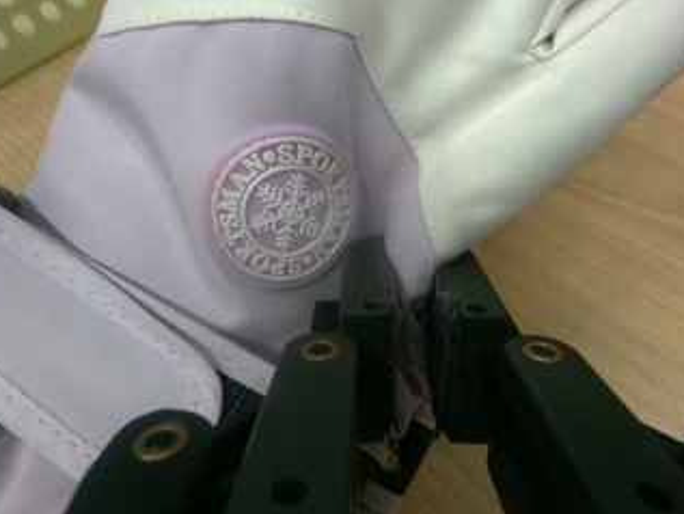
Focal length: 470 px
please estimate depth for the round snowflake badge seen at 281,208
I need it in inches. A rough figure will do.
3in

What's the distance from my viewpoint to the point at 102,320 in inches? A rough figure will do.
3in

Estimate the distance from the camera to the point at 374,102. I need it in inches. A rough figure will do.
3in

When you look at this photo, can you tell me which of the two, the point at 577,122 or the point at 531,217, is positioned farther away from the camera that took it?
the point at 531,217

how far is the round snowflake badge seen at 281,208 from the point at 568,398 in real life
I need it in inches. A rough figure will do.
2in

